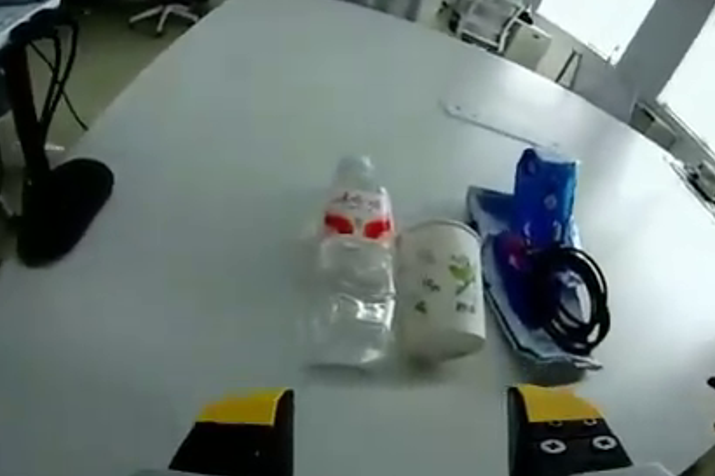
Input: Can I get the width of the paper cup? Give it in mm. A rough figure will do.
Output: Width-wise, the paper cup comes in at 54 mm.
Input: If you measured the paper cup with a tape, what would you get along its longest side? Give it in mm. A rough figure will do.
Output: The overall length of the paper cup works out to 95 mm.
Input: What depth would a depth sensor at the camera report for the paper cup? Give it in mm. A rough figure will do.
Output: In camera coordinates, the paper cup has a depth of 240 mm.
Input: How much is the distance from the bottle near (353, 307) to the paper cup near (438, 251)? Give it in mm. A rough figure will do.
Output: Taking depth into account, the bottle near (353, 307) and the paper cup near (438, 251) are 69 mm apart.
